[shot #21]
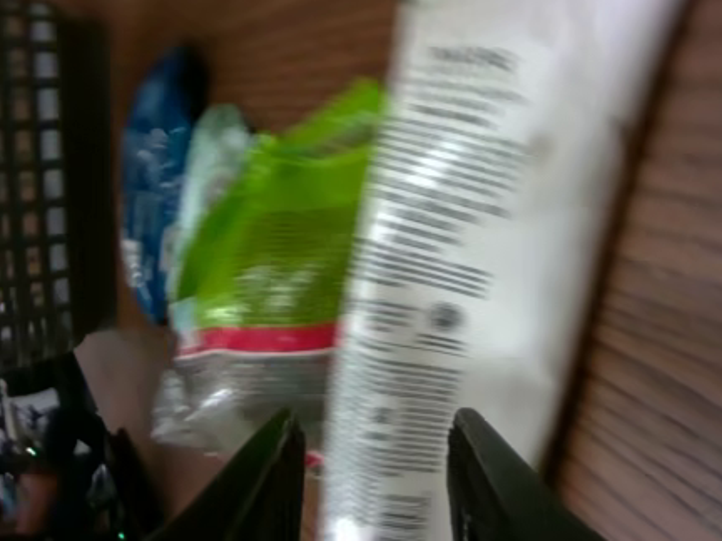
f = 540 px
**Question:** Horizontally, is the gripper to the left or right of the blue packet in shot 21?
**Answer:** Right.

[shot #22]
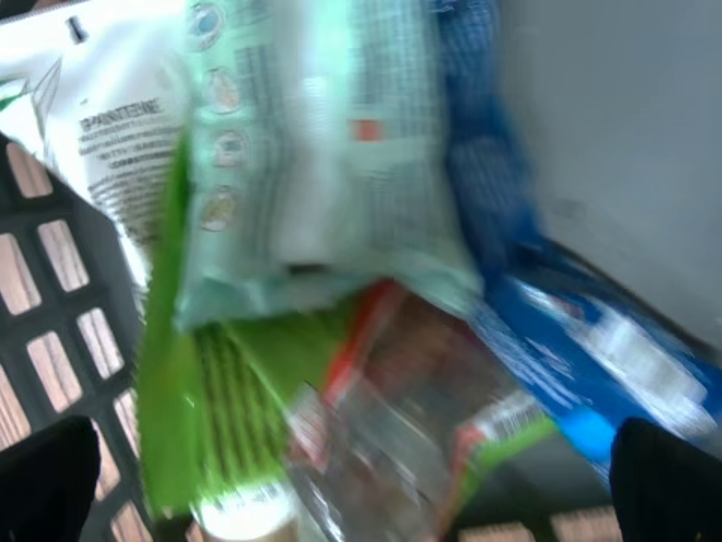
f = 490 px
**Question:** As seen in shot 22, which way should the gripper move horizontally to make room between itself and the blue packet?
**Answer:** Left.

